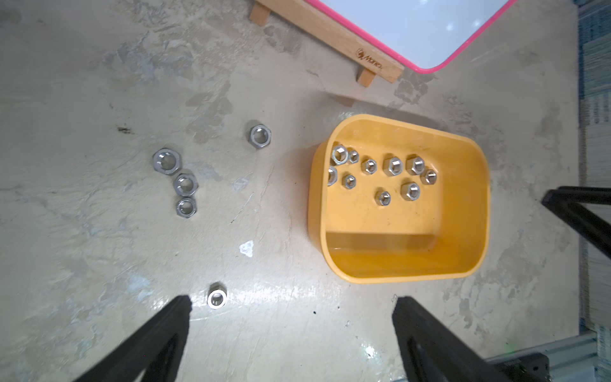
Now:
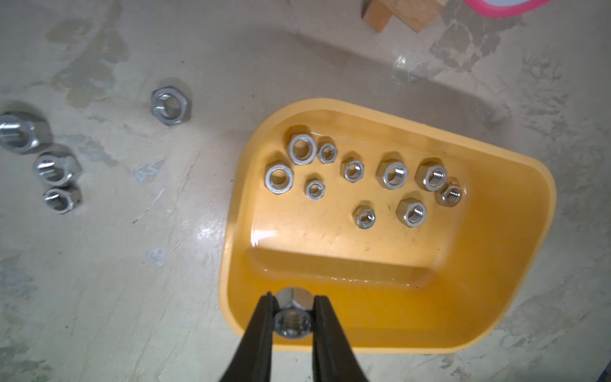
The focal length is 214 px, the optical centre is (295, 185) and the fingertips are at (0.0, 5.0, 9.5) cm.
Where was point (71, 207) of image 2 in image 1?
[193, 212]
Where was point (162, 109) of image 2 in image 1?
[256, 138]
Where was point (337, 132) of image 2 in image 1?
[356, 143]
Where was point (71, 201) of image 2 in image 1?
[194, 208]
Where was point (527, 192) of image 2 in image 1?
[472, 162]
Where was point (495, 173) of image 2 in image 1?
[450, 154]
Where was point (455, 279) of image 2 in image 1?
[450, 235]
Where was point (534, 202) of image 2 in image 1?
[478, 168]
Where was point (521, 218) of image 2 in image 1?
[473, 177]
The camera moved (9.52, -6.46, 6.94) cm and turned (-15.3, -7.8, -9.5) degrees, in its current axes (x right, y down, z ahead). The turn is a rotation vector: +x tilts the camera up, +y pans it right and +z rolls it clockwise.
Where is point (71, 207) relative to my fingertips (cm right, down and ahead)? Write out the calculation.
Same point in image 1: (193, 212)
Lens distortion: small
Without the rotation = (193, 212) rotated by (15.3, 7.8, 9.5) degrees = (228, 141)
Shift in x = 228 - 71 = 157 px
Pixels from centre = 228 - 295 = -67 px
Depth = (focal length * move right - pixels from centre * move ahead) / shift = (214 * 9.52 - (-67) * 6.94) / 157 = (2037.28 - (-464.98)) / 157 = 2502.26 / 157 = 15.9 cm
Right of the camera = (x - centre x) * depth / focal length = (71 - 295) * 15.9 / 214 = -16.6 cm
Down from the camera = (y - centre y) * depth / focal length = (207 - 185) * 15.9 / 214 = 1.6 cm
From the fingertips = (right, down, depth) - fingertips = (-16.6, 1.6, 15.9) - (0.0, 5.0, 9.5) = (-16.6, -3.4, 6.4) cm
Between the fingers? no
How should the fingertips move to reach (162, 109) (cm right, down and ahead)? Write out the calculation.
Same point in image 1: (256, 138)
Lens distortion: small
Without the rotation = (256, 138) rotated by (15.3, 7.8, 9.5) degrees = (297, 70)
Shift in x = 297 - 162 = 135 px
Pixels from centre = 297 - 295 = 2 px
Depth = (focal length * move right - pixels from centre * move ahead) / shift = (214 * 9.52 - 2 * 6.94) / 135 = (2037.28 - 13.88) / 135 = 2023.4 / 135 = 15.0 cm
Right of the camera: about -9.4 cm
Down from the camera: about -5.0 cm
From the fingertips = (right, down, depth) - fingertips = (-9.4, -5.0, 15.0) - (0.0, 5.0, 9.5) = (-9.4, -10.0, 5.5) cm
Between the fingers? no
